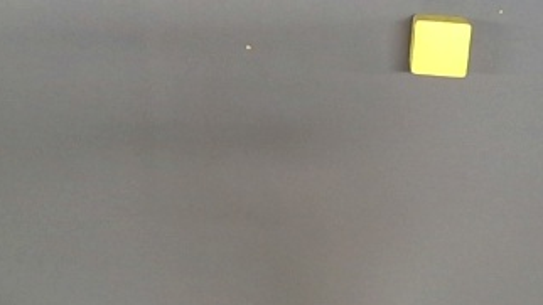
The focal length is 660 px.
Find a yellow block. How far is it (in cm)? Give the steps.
Position in the image: (439, 36)
Edge pixels: (438, 74), (442, 15)
Apparent size = √((442 − 438)² + (74 − 15)²) = 59 px
Physical size ≈ 5.3 cm
Depth = focal length × physical size ÷ apparent size = 660 × 5.3 ÷ 59 = 59.3 cm
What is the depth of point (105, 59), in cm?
68.7
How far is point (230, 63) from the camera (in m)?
0.667
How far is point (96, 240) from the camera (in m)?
0.745
